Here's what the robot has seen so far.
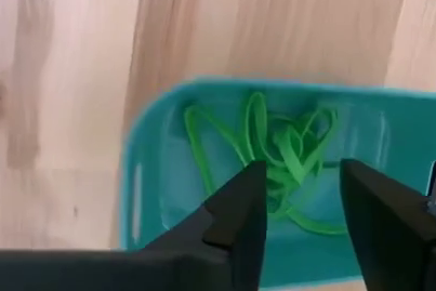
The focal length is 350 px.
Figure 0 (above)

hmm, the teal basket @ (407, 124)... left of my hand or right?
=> right
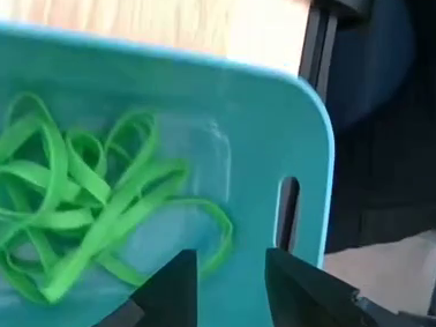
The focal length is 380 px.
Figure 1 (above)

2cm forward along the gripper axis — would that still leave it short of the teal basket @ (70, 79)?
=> yes
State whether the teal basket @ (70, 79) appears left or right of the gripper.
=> left
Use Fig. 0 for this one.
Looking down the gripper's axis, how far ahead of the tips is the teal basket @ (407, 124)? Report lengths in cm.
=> 8.4
